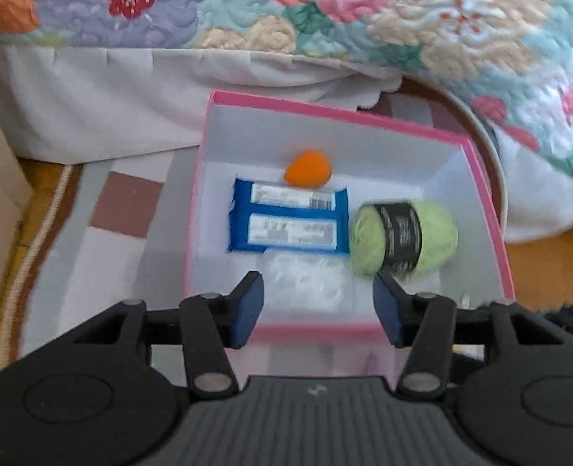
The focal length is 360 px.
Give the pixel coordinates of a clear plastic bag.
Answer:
[306,286]

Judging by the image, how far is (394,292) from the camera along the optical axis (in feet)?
0.374

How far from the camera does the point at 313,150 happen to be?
36.3 cm

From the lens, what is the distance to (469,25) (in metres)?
0.236

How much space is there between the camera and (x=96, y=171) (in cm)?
34.3

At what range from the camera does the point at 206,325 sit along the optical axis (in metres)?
0.088

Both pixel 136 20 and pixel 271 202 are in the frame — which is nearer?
pixel 136 20

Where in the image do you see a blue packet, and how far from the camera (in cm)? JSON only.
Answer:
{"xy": [290, 222], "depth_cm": 35.6}

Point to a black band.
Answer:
[406,237]

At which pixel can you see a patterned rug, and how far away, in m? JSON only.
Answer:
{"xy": [88, 245], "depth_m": 0.309}

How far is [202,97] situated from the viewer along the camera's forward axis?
345 mm

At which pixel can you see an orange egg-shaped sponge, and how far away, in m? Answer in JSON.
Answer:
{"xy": [308, 170], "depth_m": 0.357}

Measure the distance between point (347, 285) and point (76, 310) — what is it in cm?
25.9

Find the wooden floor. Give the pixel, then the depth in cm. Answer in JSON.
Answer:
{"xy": [563, 270], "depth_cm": 47.3}

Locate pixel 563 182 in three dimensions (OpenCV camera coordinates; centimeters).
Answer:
(33.9, -5.4, 33.7)

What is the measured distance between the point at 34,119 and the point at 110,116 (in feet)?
0.274

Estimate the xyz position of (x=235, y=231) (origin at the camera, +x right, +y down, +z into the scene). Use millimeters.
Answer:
(-49, -1, 340)

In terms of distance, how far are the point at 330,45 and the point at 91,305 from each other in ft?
1.121

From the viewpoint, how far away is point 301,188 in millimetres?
372

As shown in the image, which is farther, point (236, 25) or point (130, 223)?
point (130, 223)

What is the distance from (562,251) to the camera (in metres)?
0.492

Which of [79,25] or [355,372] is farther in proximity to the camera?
[355,372]

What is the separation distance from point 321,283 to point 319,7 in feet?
0.863
